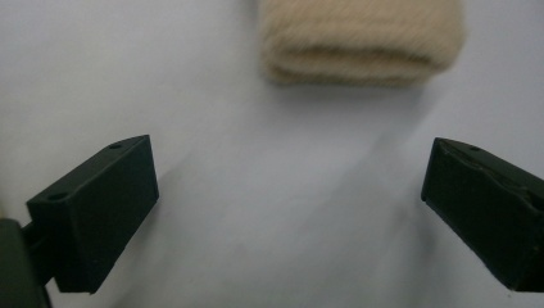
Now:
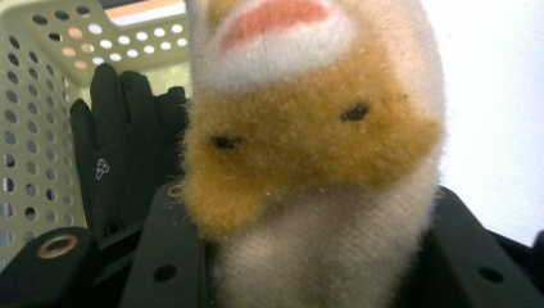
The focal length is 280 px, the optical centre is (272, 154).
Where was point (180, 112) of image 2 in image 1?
out of view
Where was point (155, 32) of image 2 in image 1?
out of view
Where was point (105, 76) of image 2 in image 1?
out of view
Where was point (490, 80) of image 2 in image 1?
out of view
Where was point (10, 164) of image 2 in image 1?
out of view
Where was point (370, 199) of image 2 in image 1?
moved
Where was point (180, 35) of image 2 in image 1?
out of view
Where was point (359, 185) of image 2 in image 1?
moved
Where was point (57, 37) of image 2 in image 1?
out of view
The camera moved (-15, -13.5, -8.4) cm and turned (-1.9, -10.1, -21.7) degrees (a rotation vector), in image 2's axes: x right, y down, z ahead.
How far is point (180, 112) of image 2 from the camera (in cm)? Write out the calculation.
In image 1: out of view, so can't triangulate
Depth by eye ~ 21.7 cm
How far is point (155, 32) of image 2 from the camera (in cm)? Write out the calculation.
In image 1: out of view, so can't triangulate
Depth by eye ~ 23.4 cm
